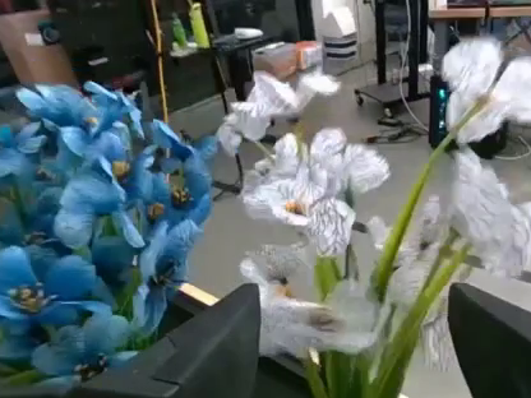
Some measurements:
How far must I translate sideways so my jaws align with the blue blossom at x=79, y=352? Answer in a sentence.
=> The left-right offset of the blue blossom at x=79, y=352 with respect to the end effector is 9.2 cm left.
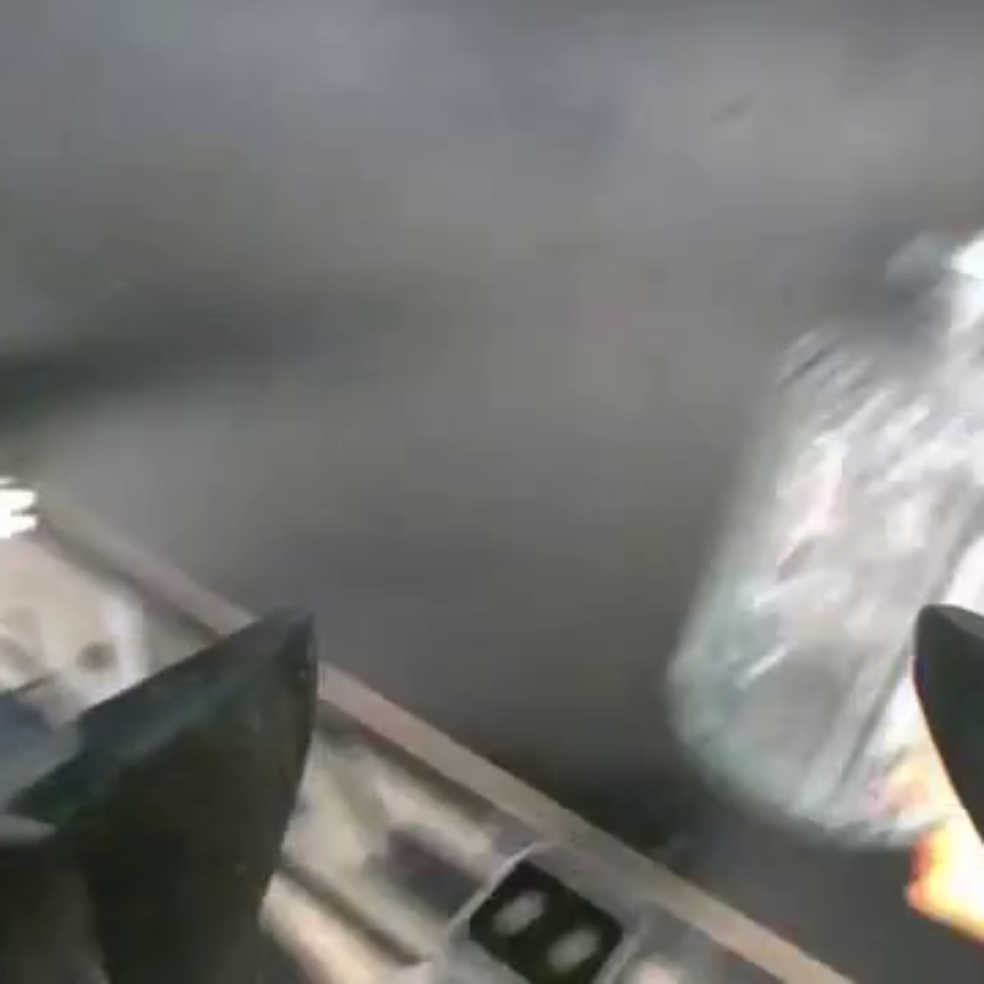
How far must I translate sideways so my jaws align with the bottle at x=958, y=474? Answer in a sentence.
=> The left-right offset of the bottle with respect to the end effector is 6.8 cm right.
